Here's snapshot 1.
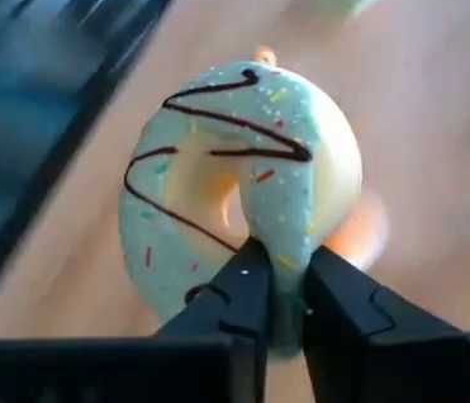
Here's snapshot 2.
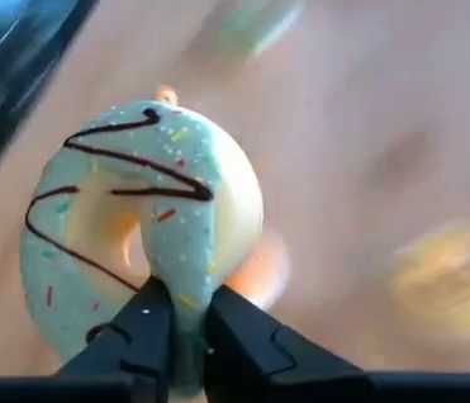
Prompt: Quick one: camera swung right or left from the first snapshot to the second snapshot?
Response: Right

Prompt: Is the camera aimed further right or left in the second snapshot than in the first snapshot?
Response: Right

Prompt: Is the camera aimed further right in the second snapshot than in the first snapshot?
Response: Yes

